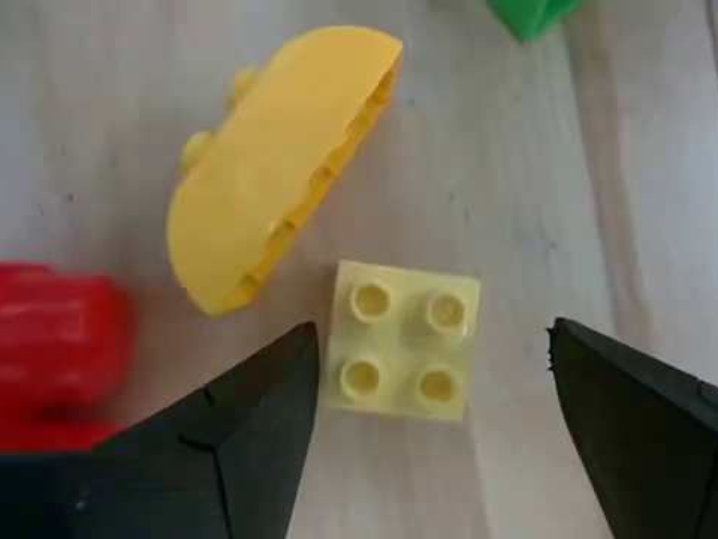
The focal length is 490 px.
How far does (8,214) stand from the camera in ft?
0.402

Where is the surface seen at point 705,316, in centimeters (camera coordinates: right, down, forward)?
(9.6, 1.3, 12.7)

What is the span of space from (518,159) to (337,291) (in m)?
0.062

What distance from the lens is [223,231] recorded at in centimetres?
9.2

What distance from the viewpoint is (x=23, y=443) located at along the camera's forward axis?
10.1cm

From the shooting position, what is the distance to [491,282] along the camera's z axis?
126 mm

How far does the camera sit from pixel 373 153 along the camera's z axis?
12.6cm

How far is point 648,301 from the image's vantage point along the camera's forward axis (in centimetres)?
12.7

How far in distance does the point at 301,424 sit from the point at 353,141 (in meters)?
0.063

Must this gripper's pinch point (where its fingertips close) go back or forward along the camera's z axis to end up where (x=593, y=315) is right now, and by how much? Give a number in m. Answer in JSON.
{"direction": "forward", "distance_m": 0.019}

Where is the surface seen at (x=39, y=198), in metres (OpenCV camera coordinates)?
(-0.076, -0.017, 0.123)

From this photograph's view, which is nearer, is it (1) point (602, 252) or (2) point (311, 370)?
(2) point (311, 370)

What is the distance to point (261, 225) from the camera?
9.3 cm

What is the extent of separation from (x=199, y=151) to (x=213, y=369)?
55mm

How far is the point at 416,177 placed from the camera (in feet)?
0.413

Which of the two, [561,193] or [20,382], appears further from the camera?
[561,193]

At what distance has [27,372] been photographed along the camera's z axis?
9.8 cm

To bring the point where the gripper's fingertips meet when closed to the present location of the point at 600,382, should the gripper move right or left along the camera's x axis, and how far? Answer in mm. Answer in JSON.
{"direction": "right", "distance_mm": 22}

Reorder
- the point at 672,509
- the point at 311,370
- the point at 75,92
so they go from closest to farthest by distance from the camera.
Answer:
1. the point at 672,509
2. the point at 311,370
3. the point at 75,92

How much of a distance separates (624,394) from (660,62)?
103 mm

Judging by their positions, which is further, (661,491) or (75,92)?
(75,92)

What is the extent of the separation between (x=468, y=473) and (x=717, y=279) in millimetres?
88

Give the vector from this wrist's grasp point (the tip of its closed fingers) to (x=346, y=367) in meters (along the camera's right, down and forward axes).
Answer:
(-0.023, 0.003, -0.006)

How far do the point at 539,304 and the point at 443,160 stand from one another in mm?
46

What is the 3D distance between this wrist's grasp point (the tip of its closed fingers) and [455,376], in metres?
0.007

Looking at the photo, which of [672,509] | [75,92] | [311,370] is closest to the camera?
[672,509]

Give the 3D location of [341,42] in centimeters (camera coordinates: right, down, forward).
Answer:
(-0.3, -4.3, 9.4)
